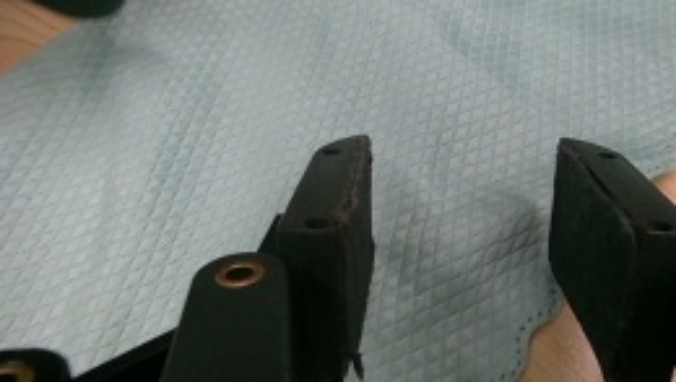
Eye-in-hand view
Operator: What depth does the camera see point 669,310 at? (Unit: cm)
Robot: roughly 6.4 centimeters
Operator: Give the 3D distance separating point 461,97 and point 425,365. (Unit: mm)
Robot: roughly 60 millimeters
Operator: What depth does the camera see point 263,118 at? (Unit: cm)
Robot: roughly 13.3 centimeters
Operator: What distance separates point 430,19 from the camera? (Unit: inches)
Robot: roughly 5.5 inches
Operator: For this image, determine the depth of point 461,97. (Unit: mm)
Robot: roughly 128 millimeters
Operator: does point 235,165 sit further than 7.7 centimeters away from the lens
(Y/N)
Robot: Y
